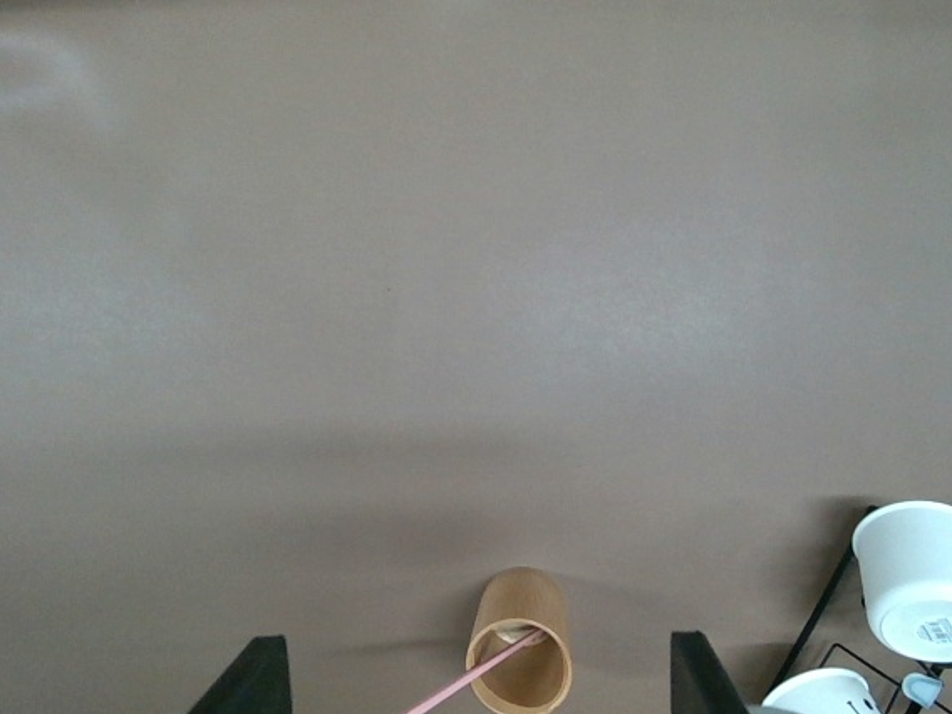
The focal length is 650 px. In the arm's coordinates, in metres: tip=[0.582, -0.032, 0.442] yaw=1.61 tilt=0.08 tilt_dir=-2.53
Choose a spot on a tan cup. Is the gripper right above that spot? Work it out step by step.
Tan cup: pixel (522, 646)
Spot straight below the gripper: (530, 445)
Error right in the picture ≈ -0.006 m
Error up in the picture ≈ -0.156 m
Picture right, in the arm's axes = (cos(yaw), sin(yaw)) = (cos(1.61), sin(1.61)) = (-0.039, 0.999)
Picture up, in the arm's axes = (-sin(yaw), cos(yaw)) = (-0.999, -0.039)
Move = error right · picture right + error up · picture up = -0.006 · (-0.039, 0.999) + (-0.156) · (-0.999, -0.039) = (0.156, 0.000) m
Goal = tip + move = (0.582, -0.032) + (0.156, 0.000) = (0.738, -0.032) m
Length of the move = √(0.156² + 0.000²) = 0.156 m
Lined up (within 0.02 m)? 0.156 ≥ 0.02, so no
